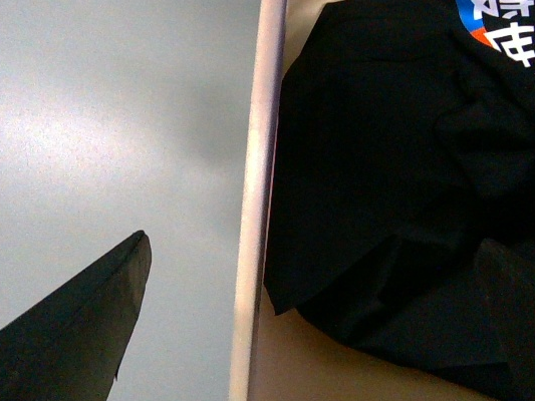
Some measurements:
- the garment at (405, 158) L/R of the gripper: right
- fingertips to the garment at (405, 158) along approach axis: 122mm
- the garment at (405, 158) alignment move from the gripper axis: right 65mm, down 39mm
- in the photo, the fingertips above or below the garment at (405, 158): below
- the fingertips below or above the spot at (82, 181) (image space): below
